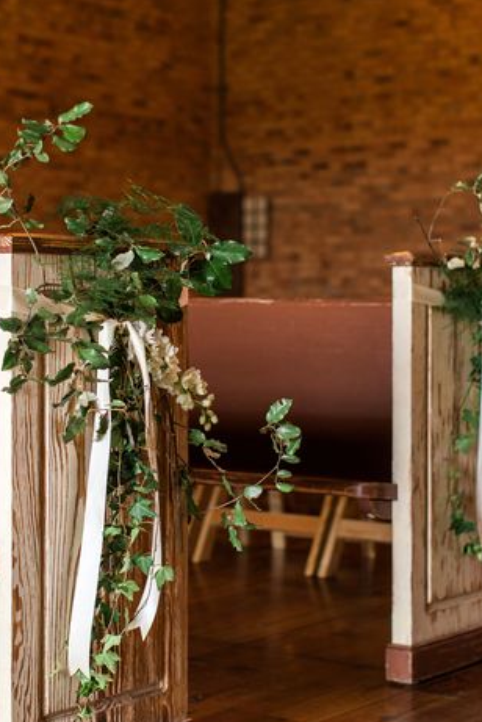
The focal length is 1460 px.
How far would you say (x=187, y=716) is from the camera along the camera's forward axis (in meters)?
3.23

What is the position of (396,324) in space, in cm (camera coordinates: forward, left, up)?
(392, -42, 10)

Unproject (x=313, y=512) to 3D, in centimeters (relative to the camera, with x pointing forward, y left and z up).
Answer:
(648, -32, -67)

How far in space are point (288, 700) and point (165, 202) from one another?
1.48 m

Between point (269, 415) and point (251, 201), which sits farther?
point (251, 201)

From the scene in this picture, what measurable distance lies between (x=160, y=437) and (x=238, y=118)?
29.2 ft

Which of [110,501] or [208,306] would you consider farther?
[208,306]

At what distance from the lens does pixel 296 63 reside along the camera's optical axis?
1127cm

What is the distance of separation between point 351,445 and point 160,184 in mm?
7248

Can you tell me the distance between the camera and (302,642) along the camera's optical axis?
4408 millimetres

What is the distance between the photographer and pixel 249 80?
11588mm

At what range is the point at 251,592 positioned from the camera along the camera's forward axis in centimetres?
517

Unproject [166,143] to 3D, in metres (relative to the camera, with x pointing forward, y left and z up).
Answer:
(11.31, 0.58, 1.69)

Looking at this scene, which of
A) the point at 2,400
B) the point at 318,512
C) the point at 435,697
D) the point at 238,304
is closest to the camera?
the point at 2,400

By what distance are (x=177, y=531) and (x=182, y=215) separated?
703mm

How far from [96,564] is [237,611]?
2.10m

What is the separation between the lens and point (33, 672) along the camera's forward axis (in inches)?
111

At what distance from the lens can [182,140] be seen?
11.5 metres

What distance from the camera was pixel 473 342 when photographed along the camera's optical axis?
4.13 m

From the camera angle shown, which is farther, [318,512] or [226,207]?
[226,207]

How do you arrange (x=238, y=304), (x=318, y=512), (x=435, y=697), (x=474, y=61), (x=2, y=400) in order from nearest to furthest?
(x=2, y=400) → (x=435, y=697) → (x=238, y=304) → (x=318, y=512) → (x=474, y=61)

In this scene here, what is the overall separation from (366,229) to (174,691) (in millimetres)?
8080

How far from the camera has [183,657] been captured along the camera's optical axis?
319cm
